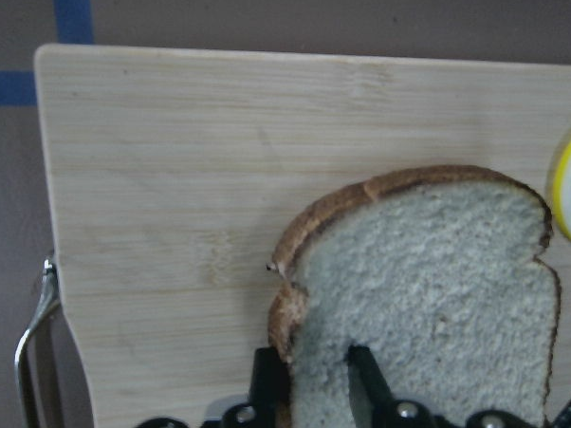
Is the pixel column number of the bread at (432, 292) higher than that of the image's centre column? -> yes
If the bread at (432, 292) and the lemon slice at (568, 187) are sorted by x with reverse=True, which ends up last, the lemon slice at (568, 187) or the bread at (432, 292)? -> the bread
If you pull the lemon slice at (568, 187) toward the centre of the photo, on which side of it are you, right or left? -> left
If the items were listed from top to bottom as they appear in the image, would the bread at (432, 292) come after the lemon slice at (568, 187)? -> yes
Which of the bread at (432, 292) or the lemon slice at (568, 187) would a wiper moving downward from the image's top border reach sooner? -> the lemon slice
